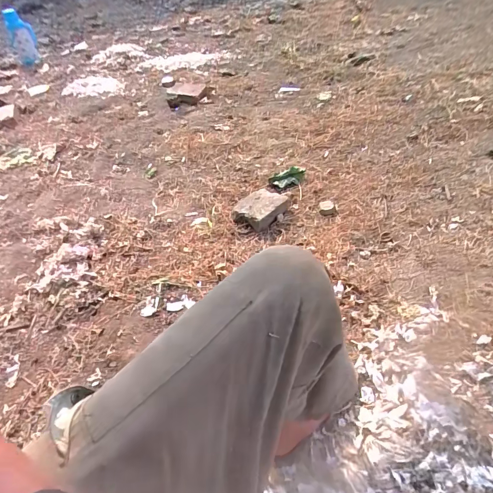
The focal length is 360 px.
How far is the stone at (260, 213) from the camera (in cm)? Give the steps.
Edges: (232, 218), (289, 199)
Real span: about 21.0 cm
Apparent span = sqrt((289 - 232)^2 + (218 - 199)^2) = 60 px
Distance = focal length * real span / apparent span = 360 * 21.0 / 60 = 126.0 cm
